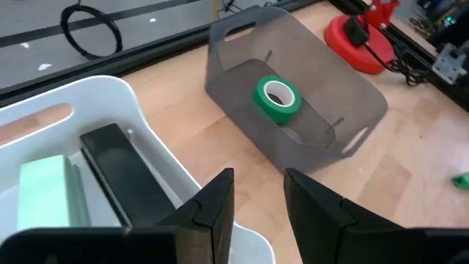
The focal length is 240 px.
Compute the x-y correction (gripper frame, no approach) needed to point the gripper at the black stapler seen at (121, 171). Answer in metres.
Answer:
0.098 metres left, 0.033 metres down
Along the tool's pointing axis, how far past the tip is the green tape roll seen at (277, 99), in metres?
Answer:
around 0.223 metres
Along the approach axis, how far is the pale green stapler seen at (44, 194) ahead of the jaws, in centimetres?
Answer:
around 3.9 centimetres
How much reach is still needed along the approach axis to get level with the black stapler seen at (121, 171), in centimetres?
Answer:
around 6.2 centimetres
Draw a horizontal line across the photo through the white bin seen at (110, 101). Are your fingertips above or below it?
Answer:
below
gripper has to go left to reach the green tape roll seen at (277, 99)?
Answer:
no
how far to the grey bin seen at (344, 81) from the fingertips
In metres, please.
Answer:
around 0.254 metres
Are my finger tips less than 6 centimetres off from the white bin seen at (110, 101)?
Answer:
no
